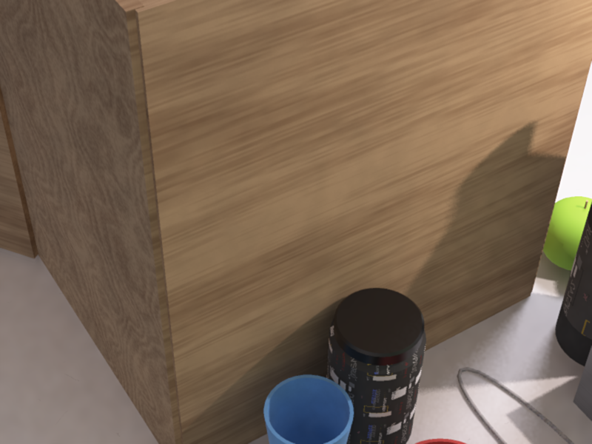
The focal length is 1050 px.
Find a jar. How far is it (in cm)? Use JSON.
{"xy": [378, 362], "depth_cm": 83.3}
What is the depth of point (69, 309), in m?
1.050
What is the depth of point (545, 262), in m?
1.108
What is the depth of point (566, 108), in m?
0.892
